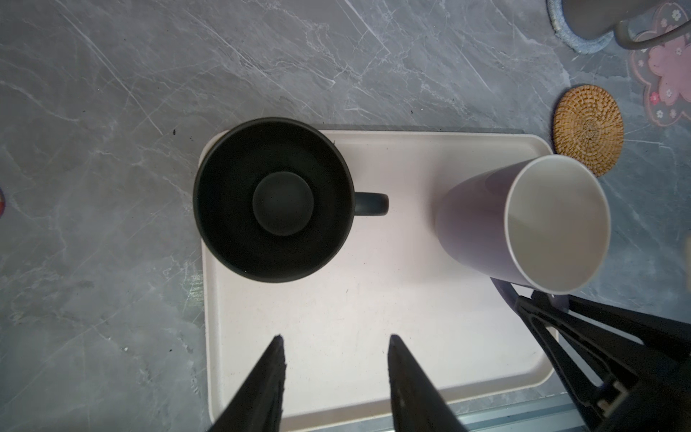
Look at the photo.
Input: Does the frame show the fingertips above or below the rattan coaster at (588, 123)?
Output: Below
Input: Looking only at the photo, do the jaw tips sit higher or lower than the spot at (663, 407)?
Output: Higher
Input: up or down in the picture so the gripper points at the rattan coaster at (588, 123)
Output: Up
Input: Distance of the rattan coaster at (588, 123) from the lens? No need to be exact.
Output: 299 mm
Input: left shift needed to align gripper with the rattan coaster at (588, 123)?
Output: Nope
